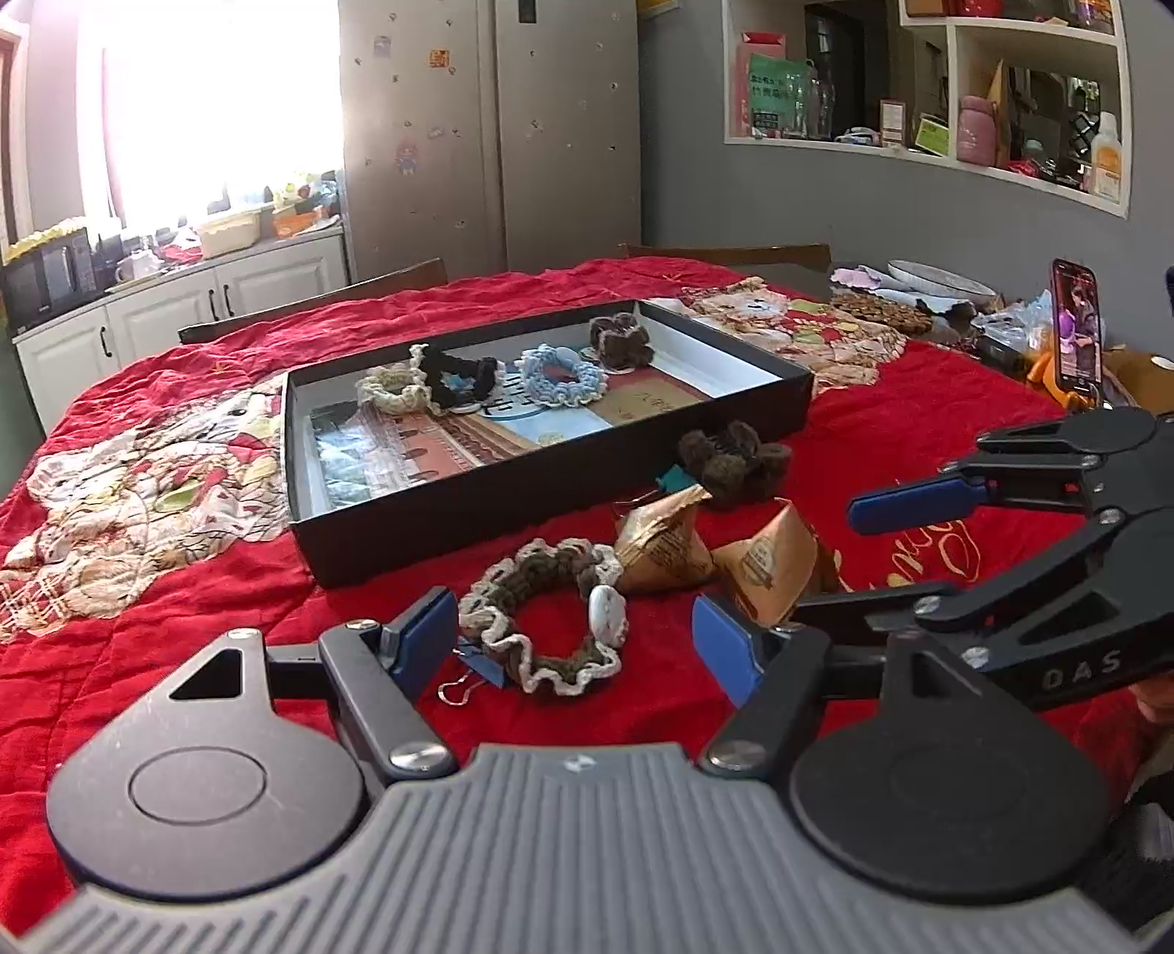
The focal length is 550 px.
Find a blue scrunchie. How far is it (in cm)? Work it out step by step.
Pixel: (588, 385)
Opposite edges: (521, 375), (606, 375)
Size in the image = 606 - 521 = 85 px
True size ≈ 6.1 cm
Depth = focal length * true size / size in the image = 550 * 6.1 / 85 = 39.5 cm
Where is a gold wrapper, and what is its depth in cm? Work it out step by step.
Pixel: (662, 551)
Opposite edges: (660, 500), (666, 589)
Size in the image = sqrt((666 - 660)^2 + (589 - 500)^2) = 89 px
True size ≈ 3.7 cm
Depth = focal length * true size / size in the image = 550 * 3.7 / 89 = 22.9 cm
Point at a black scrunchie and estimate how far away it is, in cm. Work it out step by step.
Pixel: (434, 362)
Opposite edges: (425, 375), (493, 388)
Size in the image = sqrt((493 - 425)^2 + (388 - 375)^2) = 69 px
True size ≈ 4.9 cm
Depth = focal length * true size / size in the image = 550 * 4.9 / 69 = 39.1 cm
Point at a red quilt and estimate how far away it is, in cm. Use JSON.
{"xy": [144, 643], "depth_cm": 19.2}
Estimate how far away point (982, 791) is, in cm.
4.1
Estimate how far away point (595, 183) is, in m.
1.519
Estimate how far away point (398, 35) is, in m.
1.057
